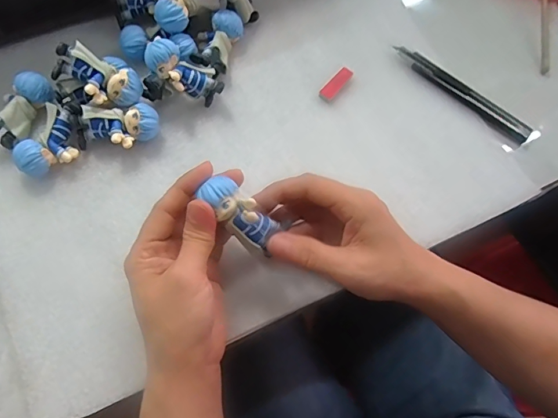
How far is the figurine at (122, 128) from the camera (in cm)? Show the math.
Opposite edges: (75, 128), (160, 124)
Physical span ~ 6.6 cm
Span in pixels = sqrt((160 - 75)**2 + (128 - 124)**2) = 85 px
Focal length ~ 430 px
Depth = focal length * physical span / span in pixels = 430 * 6.6 / 85 = 33.4 cm
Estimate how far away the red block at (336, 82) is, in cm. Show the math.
Opposite edges: (349, 69), (322, 99)
Physical span ~ 3.5 cm
Span in pixels = sqrt((349 - 322)**2 + (99 - 69)**2) = 40 px
Depth = focal length * physical span / span in pixels = 430 * 3.5 / 40 = 37.6 cm
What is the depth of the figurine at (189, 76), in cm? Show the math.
Opposite edges: (144, 83), (224, 83)
Physical span ~ 6.3 cm
Span in pixels = 224 - 144 = 80 px
Depth = focal length * physical span / span in pixels = 430 * 6.3 / 80 = 33.9 cm
